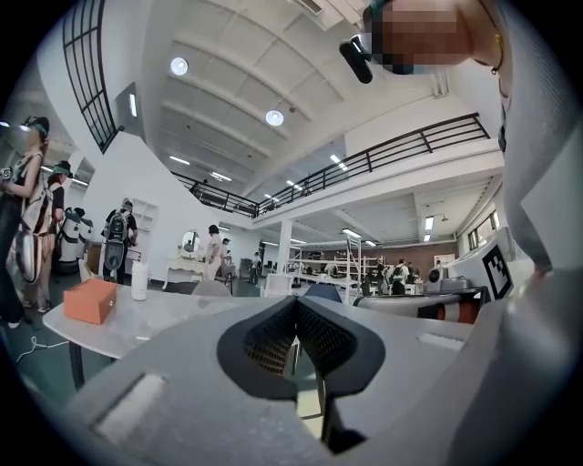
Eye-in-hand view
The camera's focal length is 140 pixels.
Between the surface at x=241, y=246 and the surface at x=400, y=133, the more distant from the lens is the surface at x=241, y=246.
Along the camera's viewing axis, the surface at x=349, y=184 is 2.78 m out.
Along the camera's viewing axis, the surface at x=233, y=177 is 7.90 m out.
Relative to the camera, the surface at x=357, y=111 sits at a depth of 3.11 m.
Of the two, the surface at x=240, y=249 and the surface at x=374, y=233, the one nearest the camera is the surface at x=374, y=233.
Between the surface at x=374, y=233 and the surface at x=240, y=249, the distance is 6.20 m.
